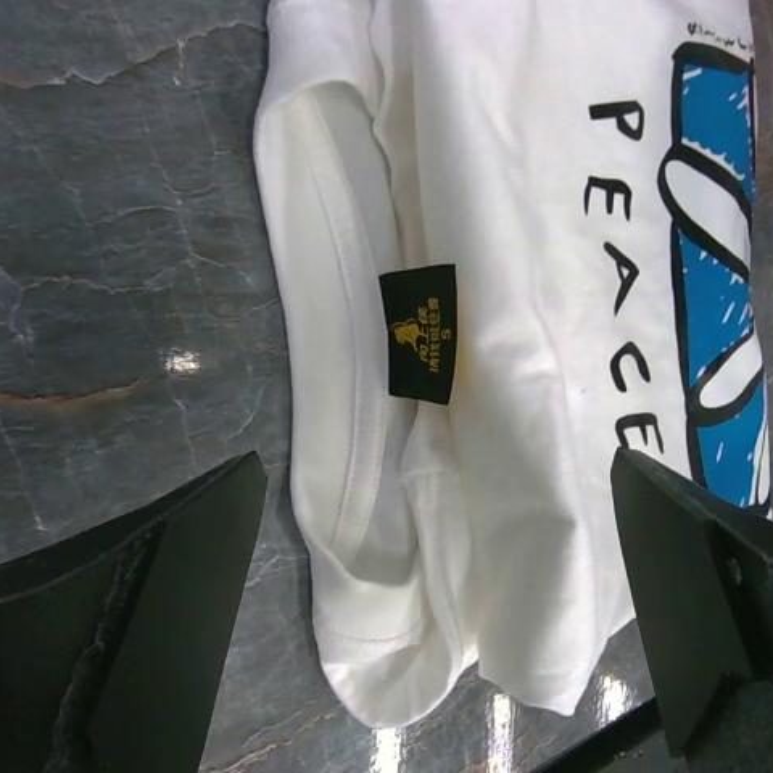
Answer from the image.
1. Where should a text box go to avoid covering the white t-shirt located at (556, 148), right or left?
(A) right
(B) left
B
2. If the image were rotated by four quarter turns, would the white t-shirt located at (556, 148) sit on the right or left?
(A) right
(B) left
A
